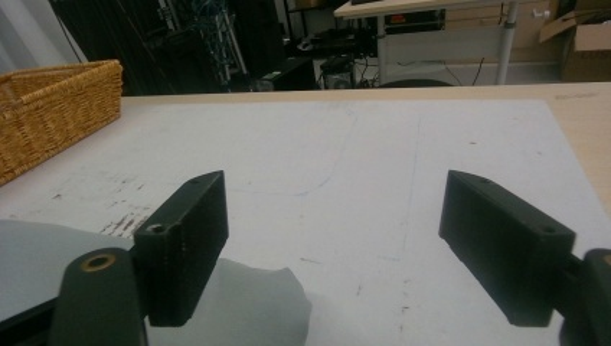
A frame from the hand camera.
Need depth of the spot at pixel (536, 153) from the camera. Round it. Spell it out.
twenty-seven centimetres
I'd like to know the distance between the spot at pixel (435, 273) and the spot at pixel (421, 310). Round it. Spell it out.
three centimetres
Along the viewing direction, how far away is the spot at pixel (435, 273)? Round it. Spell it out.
nineteen centimetres
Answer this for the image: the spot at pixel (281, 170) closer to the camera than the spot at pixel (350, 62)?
yes
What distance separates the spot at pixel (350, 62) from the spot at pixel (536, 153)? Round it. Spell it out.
one hundred forty-eight centimetres
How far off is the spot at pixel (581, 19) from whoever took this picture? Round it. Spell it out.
one hundred sixty-seven centimetres
